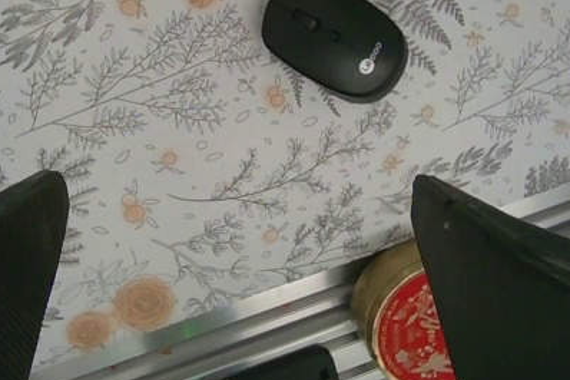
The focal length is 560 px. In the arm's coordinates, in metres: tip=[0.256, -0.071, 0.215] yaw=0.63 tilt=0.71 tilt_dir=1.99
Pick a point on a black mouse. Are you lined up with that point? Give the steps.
Black mouse: at (321, 27)
Spot straight below the gripper: (182, 86)
Offset right in the picture ≈ 0.081 m
Offset up in the picture ≈ 0.036 m
Picture right, in the arm's axes = (cos(yaw), sin(yaw)) = (cos(0.63), sin(0.63)) = (0.808, 0.589)
Picture up, in the arm's axes = (-sin(yaw), cos(yaw)) = (-0.589, 0.808)
Move = offset right × picture right + offset up × picture up = 0.081 × (0.808, 0.589) + 0.036 × (-0.589, 0.808) = (0.044, 0.077) m
Goal = tip + move = (0.256, -0.071) + (0.044, 0.077) = (0.300, 0.006) m
Length of the move = √(0.044² + 0.077²) = 0.089 m
Lined up (within 0.02 m)? 0.089 ≥ 0.02, so no
